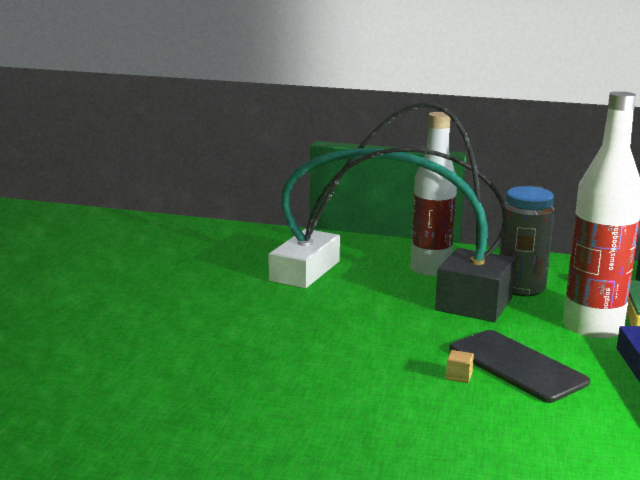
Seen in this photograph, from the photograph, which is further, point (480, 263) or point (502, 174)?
point (502, 174)

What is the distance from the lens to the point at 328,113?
5.161 meters

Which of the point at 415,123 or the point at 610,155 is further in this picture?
the point at 415,123

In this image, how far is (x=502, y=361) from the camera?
108.4 cm

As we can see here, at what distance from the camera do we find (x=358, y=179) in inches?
126.80

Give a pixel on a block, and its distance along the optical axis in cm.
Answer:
[459,366], 104.7 cm

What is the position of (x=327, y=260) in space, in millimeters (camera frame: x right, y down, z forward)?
(11, 30, 1346)

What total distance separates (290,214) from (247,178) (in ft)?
8.809

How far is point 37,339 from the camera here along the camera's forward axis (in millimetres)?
1142

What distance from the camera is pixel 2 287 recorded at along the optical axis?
1288 millimetres

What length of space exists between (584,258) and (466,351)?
0.189 metres

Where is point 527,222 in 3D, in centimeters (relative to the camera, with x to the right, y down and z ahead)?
(27.6, -2.3, 123.5)

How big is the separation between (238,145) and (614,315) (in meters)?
3.475

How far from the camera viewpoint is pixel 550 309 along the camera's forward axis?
4.069 feet

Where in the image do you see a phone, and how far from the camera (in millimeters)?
(522, 366), 1073 millimeters

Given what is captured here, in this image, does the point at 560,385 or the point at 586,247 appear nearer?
the point at 560,385

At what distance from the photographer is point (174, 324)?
118.5 centimetres

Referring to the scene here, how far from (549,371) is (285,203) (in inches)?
17.90

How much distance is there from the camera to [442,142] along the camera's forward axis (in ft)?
4.231
